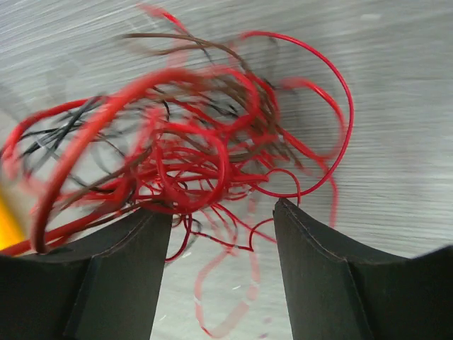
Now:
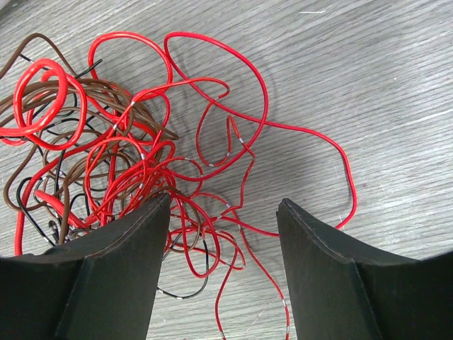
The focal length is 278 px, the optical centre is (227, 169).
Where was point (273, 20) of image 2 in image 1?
out of view
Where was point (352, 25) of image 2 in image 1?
out of view
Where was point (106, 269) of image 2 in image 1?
on the gripper
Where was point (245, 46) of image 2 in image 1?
out of view
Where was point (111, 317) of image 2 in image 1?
on the gripper
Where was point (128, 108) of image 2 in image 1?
moved
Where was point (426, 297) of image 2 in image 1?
on the gripper
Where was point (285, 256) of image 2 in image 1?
on the gripper
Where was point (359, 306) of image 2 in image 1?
on the gripper
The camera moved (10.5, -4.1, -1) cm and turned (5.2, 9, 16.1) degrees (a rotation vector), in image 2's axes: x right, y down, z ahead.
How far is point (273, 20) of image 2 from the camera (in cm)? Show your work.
Match in image 1: out of view, so can't triangulate
Estimated depth: about 14.7 cm
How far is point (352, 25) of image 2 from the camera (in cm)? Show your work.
Match in image 1: out of view, so can't triangulate
Estimated depth: about 13.9 cm
